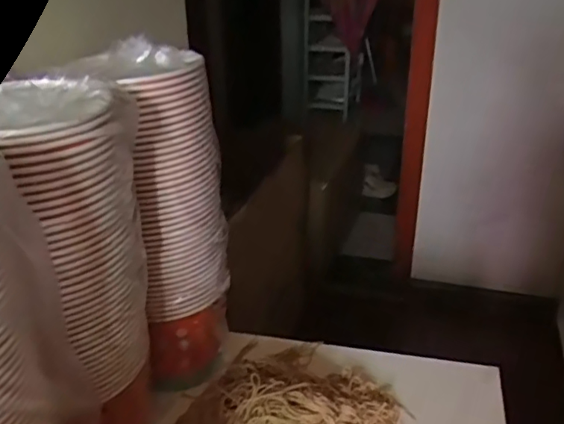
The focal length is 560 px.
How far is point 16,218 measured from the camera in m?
0.386

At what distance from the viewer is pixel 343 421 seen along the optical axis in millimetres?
657

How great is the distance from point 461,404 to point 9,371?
543 millimetres

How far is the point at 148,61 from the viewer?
2.116 feet

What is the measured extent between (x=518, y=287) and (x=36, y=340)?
2.025m

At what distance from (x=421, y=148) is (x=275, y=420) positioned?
1191mm

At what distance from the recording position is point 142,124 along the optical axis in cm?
57.5

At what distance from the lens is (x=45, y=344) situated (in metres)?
0.450

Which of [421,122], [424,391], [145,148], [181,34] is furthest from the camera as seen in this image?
[421,122]

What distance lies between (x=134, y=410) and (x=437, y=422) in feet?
1.206

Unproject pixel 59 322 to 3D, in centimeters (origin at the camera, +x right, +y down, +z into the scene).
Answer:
(-18.2, 9.0, 45.8)

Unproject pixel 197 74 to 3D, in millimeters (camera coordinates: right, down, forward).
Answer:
(-89, -145, 591)

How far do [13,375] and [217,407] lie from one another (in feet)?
0.957

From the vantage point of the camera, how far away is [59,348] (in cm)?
46.2

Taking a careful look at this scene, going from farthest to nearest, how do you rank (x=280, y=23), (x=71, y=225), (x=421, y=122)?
(x=280, y=23) → (x=421, y=122) → (x=71, y=225)

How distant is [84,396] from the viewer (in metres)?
0.495

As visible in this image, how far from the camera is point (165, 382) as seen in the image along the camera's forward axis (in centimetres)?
73.4

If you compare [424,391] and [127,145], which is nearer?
[127,145]

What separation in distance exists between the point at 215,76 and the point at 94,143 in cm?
168.4

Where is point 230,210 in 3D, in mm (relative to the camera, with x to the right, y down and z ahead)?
(-199, -4, 2149)

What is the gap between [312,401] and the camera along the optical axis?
64.0cm

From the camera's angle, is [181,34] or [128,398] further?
[181,34]
